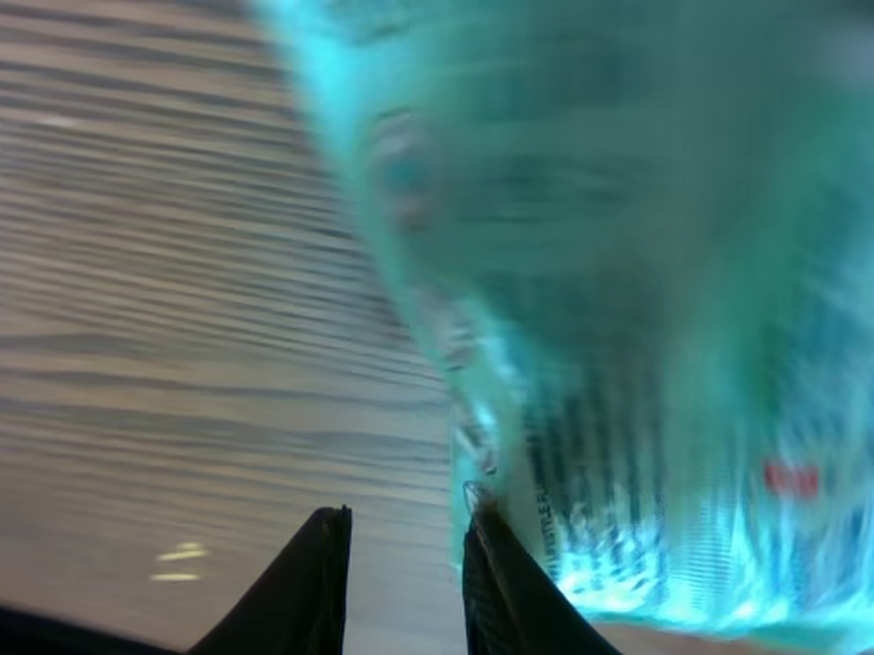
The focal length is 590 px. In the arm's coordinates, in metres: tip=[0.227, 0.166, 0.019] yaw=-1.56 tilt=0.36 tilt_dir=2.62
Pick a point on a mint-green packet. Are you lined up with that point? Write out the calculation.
Mint-green packet: at (667, 184)
Going straight down, the gripper lands at: (432, 406)
Error right in the image ≈ 0.030 m
Error up in the image ≈ 0.051 m
Image right, in the arm's axes = (cos(yaw), sin(yaw)) = (cos(-1.56), sin(-1.56)) = (0.011, -1.000)
Image up, in the arm's axes = (-sin(yaw), cos(yaw)) = (1.000, 0.011)
Move = error right * image right + error up * image up = 0.030 * (0.011, -1.000) + 0.051 * (1.000, 0.011) = (0.051, -0.029) m
New position = tip + move = (0.227, 0.166) + (0.051, -0.029) = (0.278, 0.137) m
Length of the move = sqrt(0.051^2 + (-0.029)^2) = 0.059 m
Lined up (within 0.02 m)? 0.059 >= 0.02, so no
